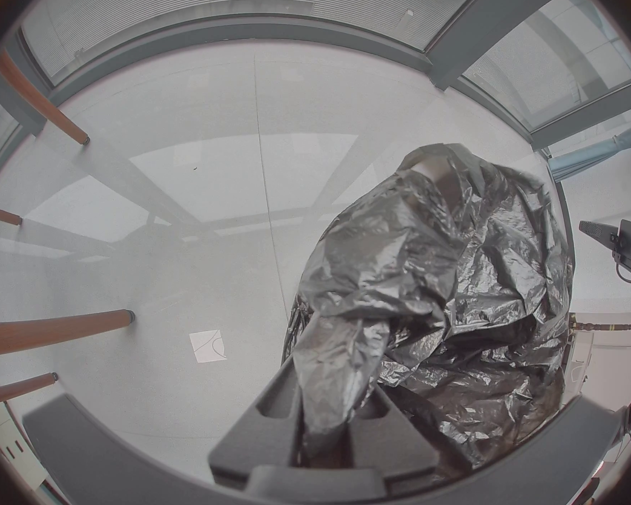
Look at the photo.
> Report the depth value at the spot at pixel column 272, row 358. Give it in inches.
10.6 inches.
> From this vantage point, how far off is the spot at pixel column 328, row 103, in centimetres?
34.0 centimetres.
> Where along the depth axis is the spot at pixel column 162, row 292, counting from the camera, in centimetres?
23.7 centimetres.
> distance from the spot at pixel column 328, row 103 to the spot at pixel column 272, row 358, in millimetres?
505 millimetres.
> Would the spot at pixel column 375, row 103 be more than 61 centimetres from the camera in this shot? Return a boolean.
False
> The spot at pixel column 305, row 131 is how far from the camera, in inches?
12.5 inches.
